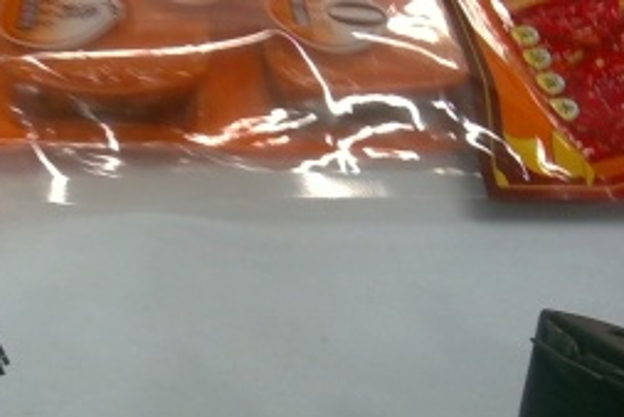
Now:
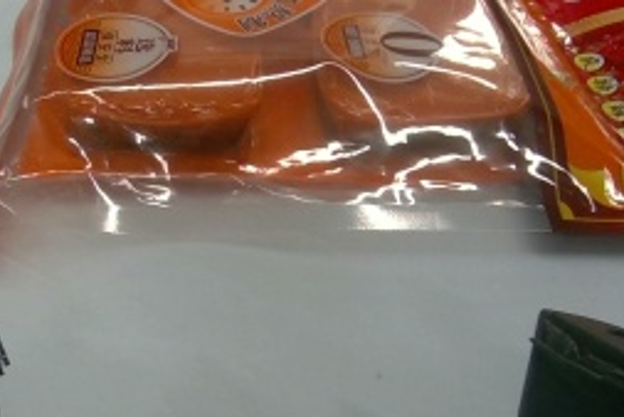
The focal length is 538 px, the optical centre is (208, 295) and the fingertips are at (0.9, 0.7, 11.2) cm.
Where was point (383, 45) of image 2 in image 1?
[328, 15]
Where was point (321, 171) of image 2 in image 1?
[267, 140]
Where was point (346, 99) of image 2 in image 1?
[292, 68]
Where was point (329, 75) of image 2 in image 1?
[275, 44]
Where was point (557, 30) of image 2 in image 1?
[496, 4]
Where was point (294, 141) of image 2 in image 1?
[241, 110]
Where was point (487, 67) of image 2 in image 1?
[429, 39]
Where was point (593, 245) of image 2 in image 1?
[525, 211]
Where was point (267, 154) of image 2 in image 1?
[214, 123]
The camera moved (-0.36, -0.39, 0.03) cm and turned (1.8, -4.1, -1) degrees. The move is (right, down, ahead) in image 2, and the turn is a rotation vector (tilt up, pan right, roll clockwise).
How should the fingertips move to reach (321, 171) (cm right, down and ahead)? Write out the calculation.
In image 1: (267, 140)
Lens distortion: small
Without the rotation = (267, 140) rotated by (-1.8, 4.1, 1) degrees = (308, 158)
Disparity in x = 308 − 321 = -13 px
Pixels from centre = 308 − 208 = 100 px
Depth = (focal length × move right − pixels from centre × move ahead) ÷ disparity = (538 × (-0.36) − 100 × 0.03) ÷ (-13) = (-193.68 − 3) ÷ (-13) = -196.68 ÷ (-13) = 15.1 cm
Right of the camera = (x − centre x) × depth ÷ focal length = (321 − 208) × 15.1 ÷ 538 = 3.2 cm
Down from the camera = (y − centre y) × depth ÷ focal length = (171 − 295) × 15.1 ÷ 538 = -3.5 cm
Offset = (right, down, depth) − fingertips = (3.2, -3.5, 15.1) − (0.9, 0.7, 11.2) = (2.3, -4.2, 3.9) cm
Would the fingertips close on that exact spot? no
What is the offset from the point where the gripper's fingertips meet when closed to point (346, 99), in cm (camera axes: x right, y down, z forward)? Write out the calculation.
In image 1: (292, 68)
Lens distortion: small
Without the rotation = (292, 68) rotated by (-1.8, 4.1, 1) degrees = (334, 86)
Disparity in y = 86 − 99 = -13 px
Pixels from centre = 86 − 295 = -209 px
Depth = (focal length × move down − pixels from centre × move ahead) ÷ disparity = (538 × (-0.39) − (-209) × 0.03) ÷ (-13) = (-209.82 − (-6.27)) ÷ (-13) = -203.55 ÷ (-13) = 15.7 cm
Right of the camera = (x − centre x) × depth ÷ focal length = (346 − 208) × 15.7 ÷ 538 = 4.0 cm
Down from the camera = (y − centre y) × depth ÷ focal length = (99 − 295) × 15.7 ÷ 538 = -5.7 cm
Offset = (right, down, depth) − fingertips = (4.0, -5.7, 15.7) − (0.9, 0.7, 11.2) = (3.1, -6.4, 4.5) cm
Would the fingertips close on that exact spot? no
